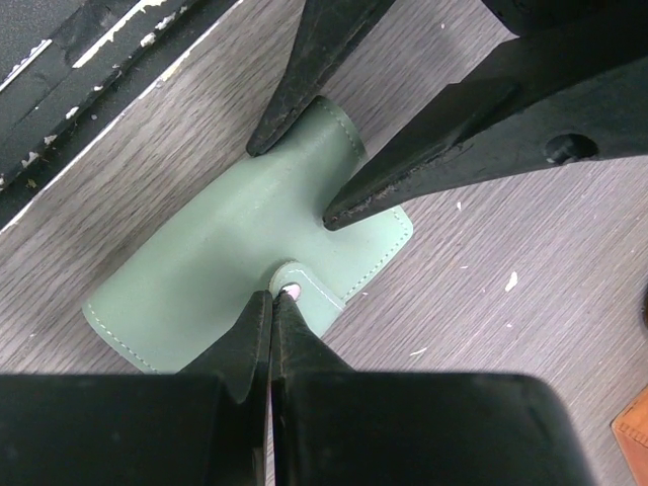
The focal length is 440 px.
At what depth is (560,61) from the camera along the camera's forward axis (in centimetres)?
8.3

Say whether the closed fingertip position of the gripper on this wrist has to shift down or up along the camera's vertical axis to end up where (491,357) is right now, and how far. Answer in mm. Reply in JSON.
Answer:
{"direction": "down", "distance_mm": 45}

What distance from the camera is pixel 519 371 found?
27.2 cm

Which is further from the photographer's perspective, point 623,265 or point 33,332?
point 623,265

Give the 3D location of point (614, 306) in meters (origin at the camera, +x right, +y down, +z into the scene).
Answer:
(0.183, 0.040, 0.295)

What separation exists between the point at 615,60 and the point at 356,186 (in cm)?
7.2

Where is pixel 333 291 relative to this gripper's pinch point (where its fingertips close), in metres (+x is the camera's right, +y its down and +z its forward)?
(0.022, -0.002, 0.015)

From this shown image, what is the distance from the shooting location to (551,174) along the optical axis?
0.23 m

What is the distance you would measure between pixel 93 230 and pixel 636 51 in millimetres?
146

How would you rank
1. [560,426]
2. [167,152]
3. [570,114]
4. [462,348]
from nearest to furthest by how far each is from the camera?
[560,426]
[570,114]
[167,152]
[462,348]

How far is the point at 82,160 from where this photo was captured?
0.14 m

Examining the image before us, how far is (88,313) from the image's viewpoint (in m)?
0.13

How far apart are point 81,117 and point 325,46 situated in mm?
85

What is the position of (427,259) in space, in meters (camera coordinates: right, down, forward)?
(0.049, 0.008, 0.214)

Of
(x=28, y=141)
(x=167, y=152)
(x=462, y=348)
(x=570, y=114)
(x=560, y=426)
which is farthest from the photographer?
(x=462, y=348)

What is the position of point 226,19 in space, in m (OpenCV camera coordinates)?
(-0.033, -0.074, 0.143)

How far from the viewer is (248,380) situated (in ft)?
0.24

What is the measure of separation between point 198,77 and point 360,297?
115 millimetres

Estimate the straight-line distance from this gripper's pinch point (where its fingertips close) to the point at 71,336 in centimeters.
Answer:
7.4

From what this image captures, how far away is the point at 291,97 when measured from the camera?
0.372ft

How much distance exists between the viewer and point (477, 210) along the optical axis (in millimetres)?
219

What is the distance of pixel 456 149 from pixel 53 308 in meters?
0.14

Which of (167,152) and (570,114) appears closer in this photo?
(570,114)

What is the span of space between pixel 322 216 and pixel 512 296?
0.15 meters

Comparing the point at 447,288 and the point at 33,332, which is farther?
the point at 447,288

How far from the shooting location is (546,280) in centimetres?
25.8

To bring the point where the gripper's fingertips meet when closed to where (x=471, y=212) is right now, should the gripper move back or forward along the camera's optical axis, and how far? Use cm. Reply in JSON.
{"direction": "forward", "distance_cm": 6.9}
